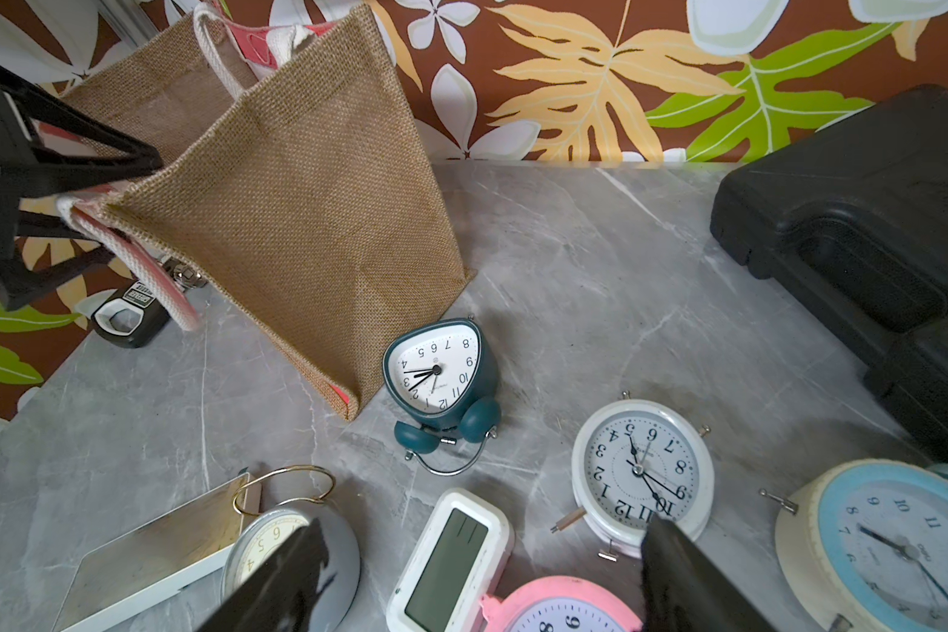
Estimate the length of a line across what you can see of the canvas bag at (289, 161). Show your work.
Actual span ≈ 17.6 cm
Edge pixels: (200, 272), (383, 45)
Apparent span = √((383 − 200)² + (272 − 45)²) = 292 px
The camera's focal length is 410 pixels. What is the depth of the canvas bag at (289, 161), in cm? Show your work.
Distance from the camera = focal length × actual span ÷ apparent span = 410 × 17.6 ÷ 292 = 24.7 cm
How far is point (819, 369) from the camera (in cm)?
29.4
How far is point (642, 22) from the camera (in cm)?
38.1
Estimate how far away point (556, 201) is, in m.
0.460
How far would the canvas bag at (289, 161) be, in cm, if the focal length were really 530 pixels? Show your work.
Distance from the camera = focal length × actual span ÷ apparent span = 530 × 17.6 ÷ 292 = 31.9 cm
